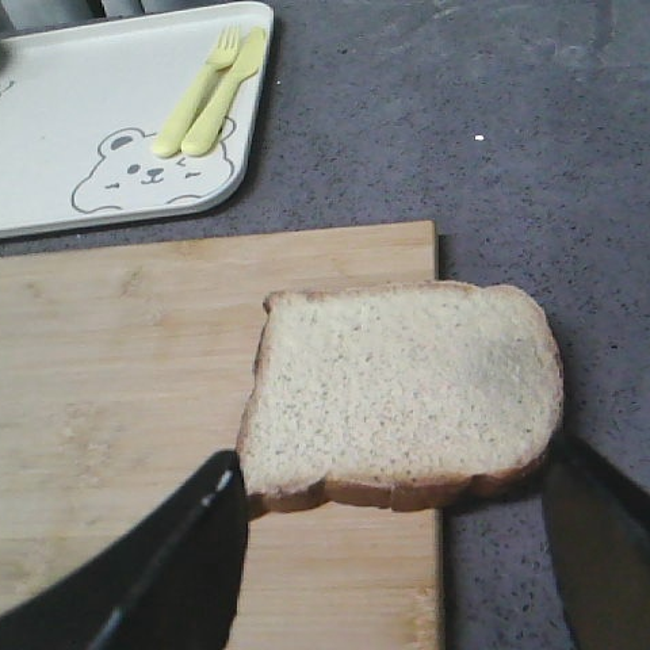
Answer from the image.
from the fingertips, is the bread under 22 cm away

Yes

